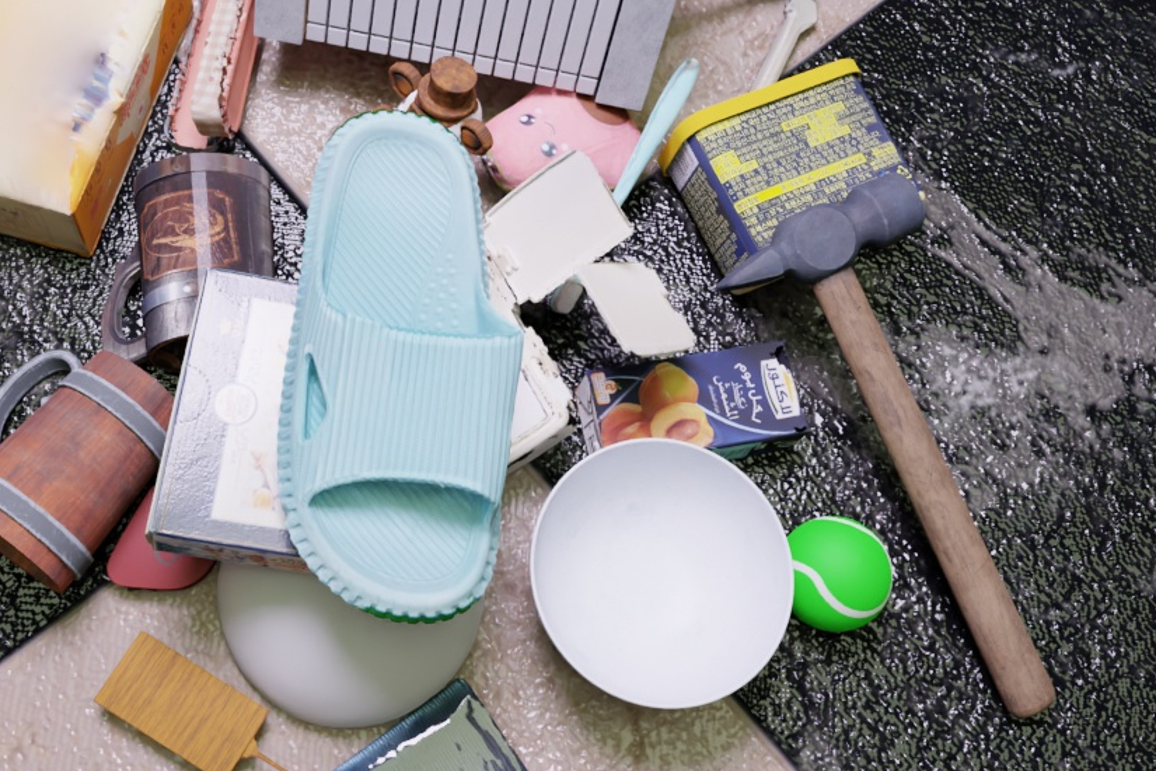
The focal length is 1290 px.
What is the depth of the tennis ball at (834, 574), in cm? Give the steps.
Opposite edges: (840, 517), (840, 632)
True span ≈ 6.6 cm
Span in pixels = 632 − 517 = 115 px
Distance = focal length × true span ÷ span in pixels = 1290 × 6.6 ÷ 115 = 74.0 cm
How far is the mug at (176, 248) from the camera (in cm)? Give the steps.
Opposite edges: (179, 153), (178, 367)
True span ≈ 12.5 cm
Span in pixels = √((179 − 178)² + (367 − 153)²) = 214 px
Distance = focal length × true span ÷ span in pixels = 1290 × 12.5 ÷ 214 = 75.4 cm
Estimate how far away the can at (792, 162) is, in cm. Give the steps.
Opposite edges: (695, 226), (890, 134)
True span ≈ 13.9 cm
Span in pixels = √((890 − 695)² + (226 − 134)²) = 216 px
Distance = focal length × true span ÷ span in pixels = 1290 × 13.9 ÷ 216 = 83.0 cm
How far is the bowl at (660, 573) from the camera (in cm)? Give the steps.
Opposite edges: (660, 438), (660, 709)
True span ≈ 15.1 cm
Span in pixels = 709 − 438 = 271 px
Distance = focal length × true span ÷ span in pixels = 1290 × 15.1 ÷ 271 = 71.9 cm
